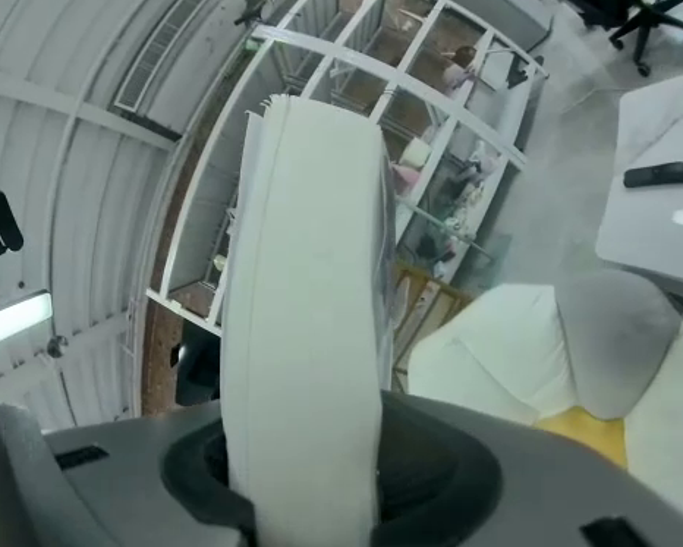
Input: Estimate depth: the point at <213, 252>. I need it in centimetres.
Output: 188 centimetres
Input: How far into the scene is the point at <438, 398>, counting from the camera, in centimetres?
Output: 52 centimetres
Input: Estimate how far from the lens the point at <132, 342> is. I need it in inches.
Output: 80 inches
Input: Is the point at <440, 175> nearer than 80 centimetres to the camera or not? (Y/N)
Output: N
